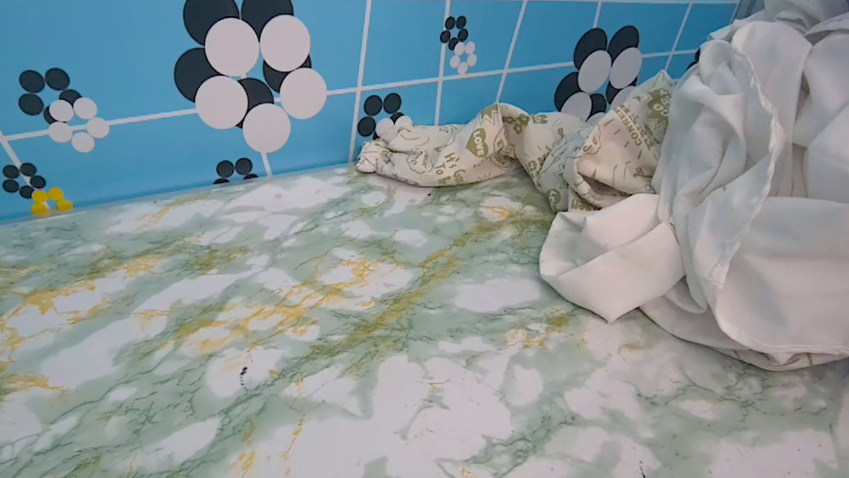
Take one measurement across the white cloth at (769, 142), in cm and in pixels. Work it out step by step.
True size: about 24.7 cm
Edge pixels: (733, 23), (836, 358)
Size in the image = sqrt((836 - 733)^2 + (358 - 23)^2) = 350 px
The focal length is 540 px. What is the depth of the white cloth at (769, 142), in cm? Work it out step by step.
Distance from the camera = focal length * true size / size in the image = 540 * 24.7 / 350 = 38.1 cm
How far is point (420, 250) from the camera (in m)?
0.54
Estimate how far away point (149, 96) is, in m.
0.57
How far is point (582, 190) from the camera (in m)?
0.53
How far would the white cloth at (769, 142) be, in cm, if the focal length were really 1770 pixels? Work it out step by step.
Distance from the camera = focal length * true size / size in the image = 1770 * 24.7 / 350 = 124.9 cm
